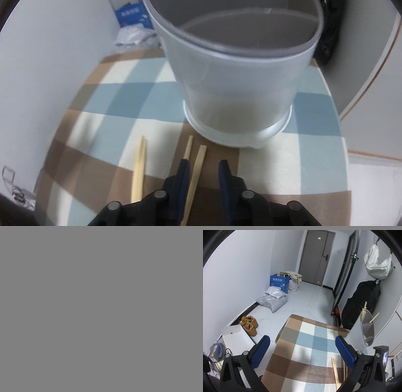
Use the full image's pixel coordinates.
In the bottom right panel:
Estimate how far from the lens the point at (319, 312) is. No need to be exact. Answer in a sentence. The point at (319, 312) appears at a camera distance of 118 centimetres.
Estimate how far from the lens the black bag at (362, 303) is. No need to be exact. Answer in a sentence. The black bag at (362, 303) appears at a camera distance of 42 centimetres.
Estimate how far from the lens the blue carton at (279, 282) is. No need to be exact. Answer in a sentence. The blue carton at (279, 282) appears at a camera distance of 113 centimetres.
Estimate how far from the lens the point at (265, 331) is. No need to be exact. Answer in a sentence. The point at (265, 331) appears at a camera distance of 74 centimetres.
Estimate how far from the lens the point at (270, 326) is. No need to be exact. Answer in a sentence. The point at (270, 326) appears at a camera distance of 81 centimetres.
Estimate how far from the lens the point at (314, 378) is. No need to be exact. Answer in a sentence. The point at (314, 378) appears at a camera distance of 17 centimetres.
